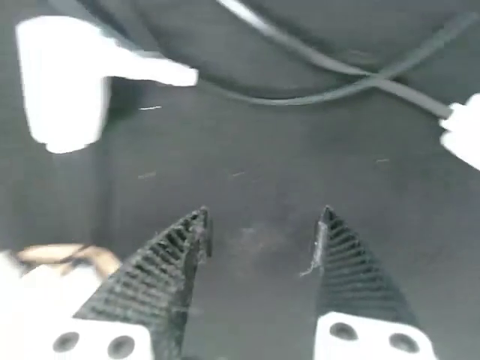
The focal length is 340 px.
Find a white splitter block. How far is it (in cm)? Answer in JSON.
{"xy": [64, 83], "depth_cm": 15.5}
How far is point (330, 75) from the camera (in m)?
0.156
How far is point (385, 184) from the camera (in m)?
0.184
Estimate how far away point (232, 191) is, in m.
0.184
